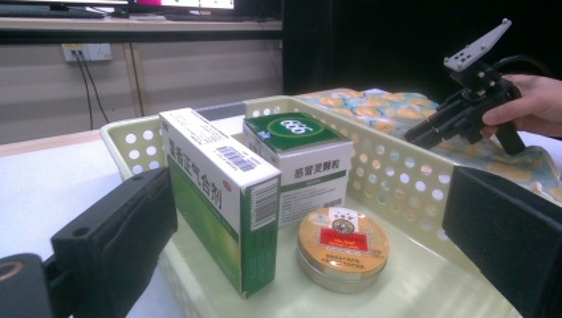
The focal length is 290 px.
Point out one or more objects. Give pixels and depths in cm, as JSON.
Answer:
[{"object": "tall box", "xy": [219, 199], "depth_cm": 18.7}, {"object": "tin", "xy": [341, 244], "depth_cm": 21.7}]

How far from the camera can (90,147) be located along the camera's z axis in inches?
15.00

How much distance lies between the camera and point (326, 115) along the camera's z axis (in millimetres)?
309

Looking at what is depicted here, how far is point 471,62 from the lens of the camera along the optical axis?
344mm

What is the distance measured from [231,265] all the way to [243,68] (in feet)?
5.673

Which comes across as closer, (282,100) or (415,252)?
(415,252)

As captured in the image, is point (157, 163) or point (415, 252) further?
point (157, 163)

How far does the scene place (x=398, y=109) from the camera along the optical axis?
60.0 cm

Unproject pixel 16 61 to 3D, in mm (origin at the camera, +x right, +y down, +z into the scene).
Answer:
(-1039, -384, 1123)

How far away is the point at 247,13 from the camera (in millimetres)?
1697

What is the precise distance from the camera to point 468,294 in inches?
8.25

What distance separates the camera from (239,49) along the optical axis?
1726 millimetres

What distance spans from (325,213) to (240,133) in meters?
0.131

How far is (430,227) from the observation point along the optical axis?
0.244 metres

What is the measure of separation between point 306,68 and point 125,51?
3.055ft

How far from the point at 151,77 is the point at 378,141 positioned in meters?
1.483

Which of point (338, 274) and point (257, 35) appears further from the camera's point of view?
point (257, 35)

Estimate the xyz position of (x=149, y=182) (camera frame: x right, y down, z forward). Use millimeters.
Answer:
(-36, 6, 79)
